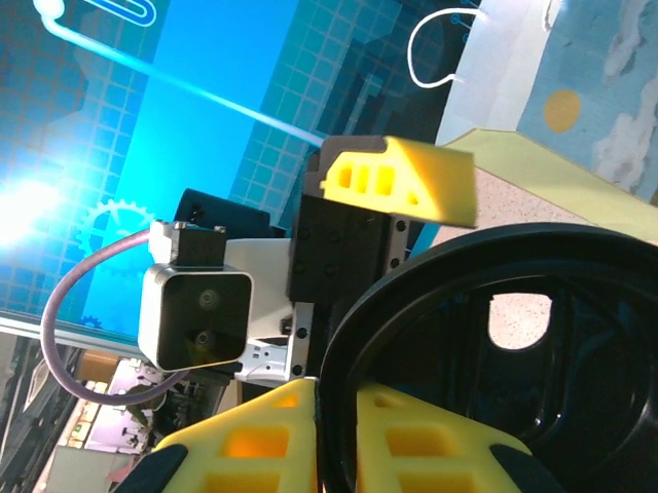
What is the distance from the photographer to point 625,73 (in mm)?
295

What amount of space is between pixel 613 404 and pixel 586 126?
0.272m

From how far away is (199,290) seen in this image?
16.8 cm

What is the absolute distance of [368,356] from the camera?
79mm

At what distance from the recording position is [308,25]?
0.704 metres

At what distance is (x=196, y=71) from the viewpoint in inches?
27.24

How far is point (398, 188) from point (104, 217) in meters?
0.751

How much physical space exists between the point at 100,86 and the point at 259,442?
768 millimetres

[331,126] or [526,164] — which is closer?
[526,164]

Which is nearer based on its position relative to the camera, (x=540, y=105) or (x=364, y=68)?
(x=540, y=105)

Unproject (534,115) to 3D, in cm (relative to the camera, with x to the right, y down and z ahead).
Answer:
(14.6, -9.7, 28.6)

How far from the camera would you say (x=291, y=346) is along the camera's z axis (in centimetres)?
20.4

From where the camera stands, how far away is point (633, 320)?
86 millimetres

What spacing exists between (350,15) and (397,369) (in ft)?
2.502

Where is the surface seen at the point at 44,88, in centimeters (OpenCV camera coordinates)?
(-46.7, -26.5, 65.0)

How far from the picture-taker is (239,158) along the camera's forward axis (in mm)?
758

